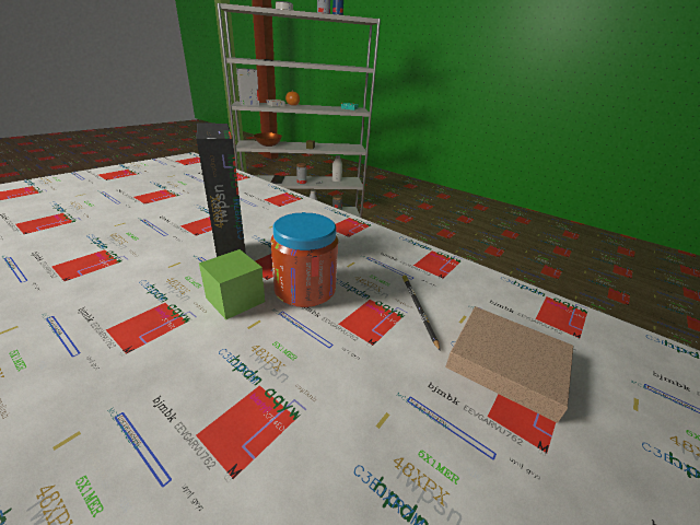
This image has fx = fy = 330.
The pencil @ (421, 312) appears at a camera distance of 425 mm.
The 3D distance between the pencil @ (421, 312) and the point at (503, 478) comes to 195 mm.
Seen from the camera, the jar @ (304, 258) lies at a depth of 382 mm.
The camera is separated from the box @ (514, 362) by 341 mm.
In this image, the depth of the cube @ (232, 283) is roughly 383 mm.
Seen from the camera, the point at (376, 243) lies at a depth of 587 mm.
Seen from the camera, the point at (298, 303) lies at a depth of 418 mm.
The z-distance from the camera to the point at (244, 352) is 359 mm.
